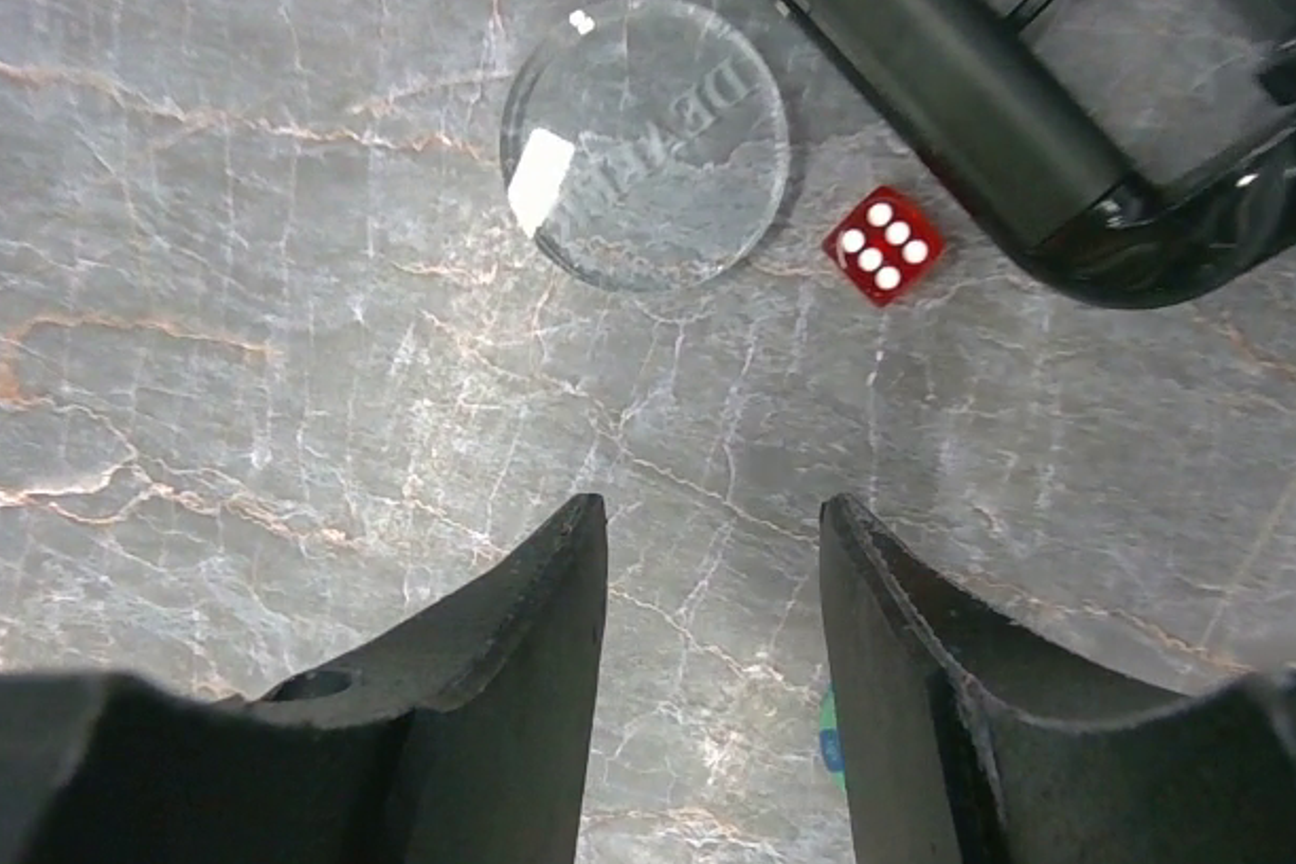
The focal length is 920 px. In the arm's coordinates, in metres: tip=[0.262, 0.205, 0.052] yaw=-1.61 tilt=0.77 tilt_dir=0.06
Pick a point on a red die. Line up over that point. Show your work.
Red die: at (886, 244)
Spot straight below the gripper: (735, 459)
Error right in the image ≈ 0.029 m
Error up in the image ≈ 0.044 m
Image right, in the arm's axes = (cos(yaw), sin(yaw)) = (cos(-1.61), sin(-1.61)) = (-0.039, -0.999)
Image up, in the arm's axes = (-sin(yaw), cos(yaw)) = (0.999, -0.039)
Move = error right · image right + error up · image up = 0.029 · (-0.039, -0.999) + 0.044 · (0.999, -0.039) = (0.043, -0.031) m
Goal = tip + move = (0.262, 0.205) + (0.043, -0.031) = (0.305, 0.174) m
Distance to move = √(0.043² + (-0.031)²) = 0.053 m
Lined up already (within 0.02 m)? 0.053 ≥ 0.02, so no
